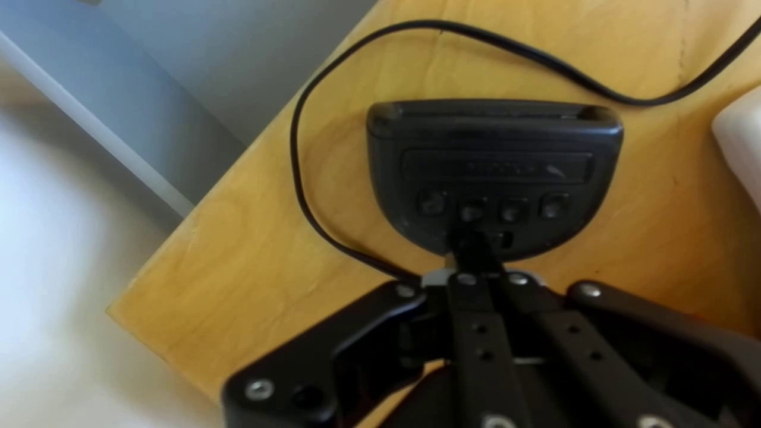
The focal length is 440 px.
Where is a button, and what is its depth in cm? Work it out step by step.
Position in the image: (556, 201)
Edges: (540, 205), (569, 205)
Apparent span = 569 − 540 = 29 px
Real span ≈ 1.1 cm
Depth = focal length × real span ÷ apparent span = 440 × 1.1 ÷ 29 = 16.7 cm
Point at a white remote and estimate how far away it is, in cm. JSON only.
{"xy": [738, 119], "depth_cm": 17.3}
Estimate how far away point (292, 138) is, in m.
0.20
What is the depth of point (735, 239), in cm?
20.3
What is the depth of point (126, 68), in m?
0.36
